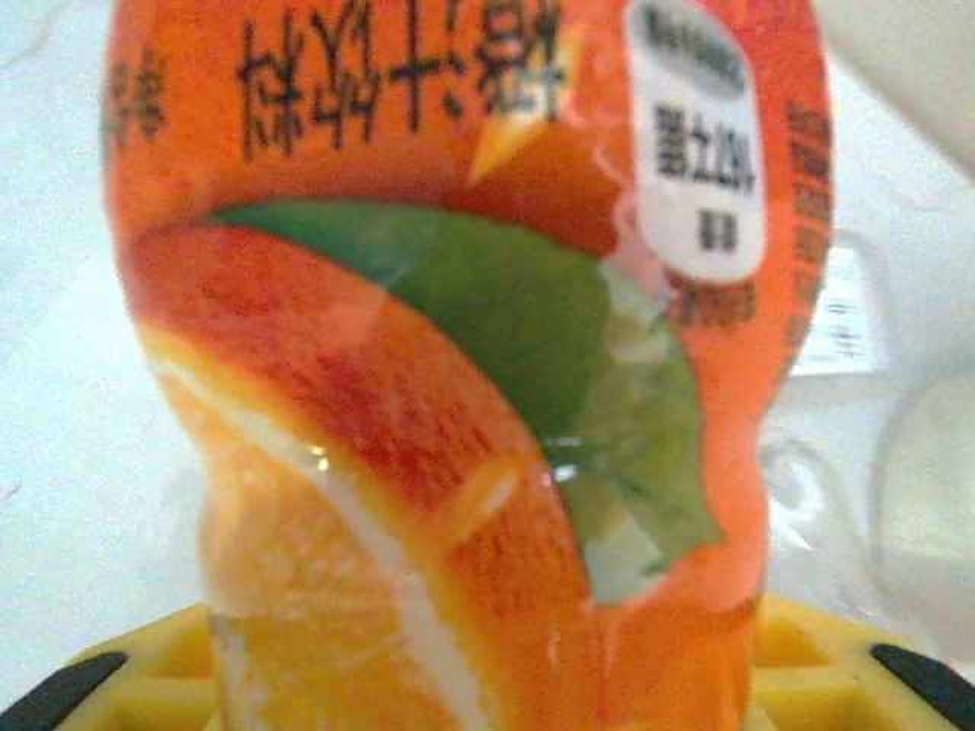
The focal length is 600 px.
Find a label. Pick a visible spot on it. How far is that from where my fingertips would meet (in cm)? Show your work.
Where the fingertips would meet: at (498, 587), depth ≈ 9.4 cm
Label: at (841, 343), depth ≈ 27.5 cm
Ahead = object depth - fingertip depth = 27.5 - 9.4 = 18.1 cm
Right of the fingertips ≈ 16.2 cm
Down from the fingertips ≈ -4.5 cm
Total distance = sqrt(ahead^2 + right^2 + down^2) = sqrt(18.1^2 + 16.2^2 + (-4.5)^2) = 24.7 cm
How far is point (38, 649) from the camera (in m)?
0.182
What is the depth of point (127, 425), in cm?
20.2
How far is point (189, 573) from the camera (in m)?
0.201
